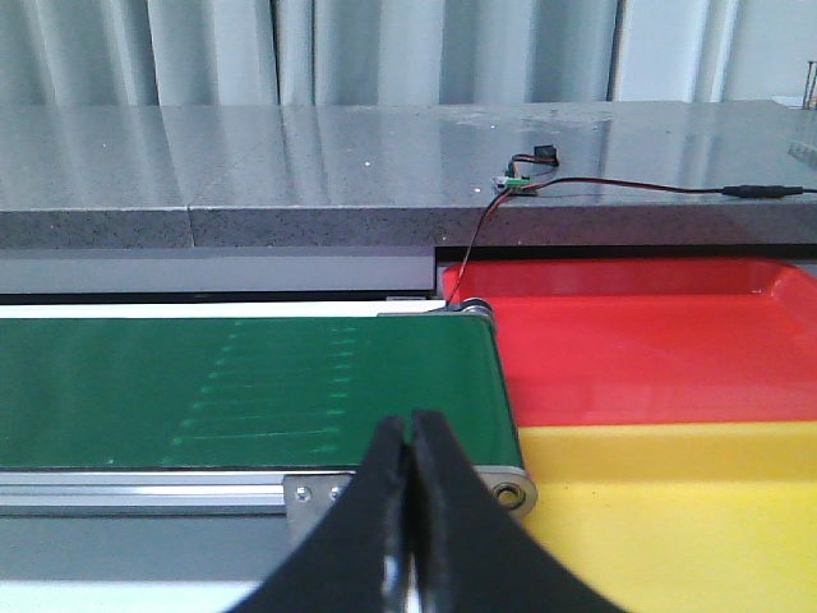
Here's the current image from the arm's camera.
Is the straight-line separation between the red plastic tray at 608,341 and the gripper's fingertips at most 70 centimeters?
a) No
b) Yes
b
On which side of the gripper's jaws does the yellow plastic tray at 679,516 appear in the photo, left or right?
a) left
b) right
b
Which way, up or down in the image, would the yellow plastic tray at 679,516 have to slide to end up at the red plastic tray at 608,341?
a) up
b) down
a
camera-relative depth of the red plastic tray at 608,341 versus the yellow plastic tray at 679,516: closer or farther?
a) farther
b) closer
a
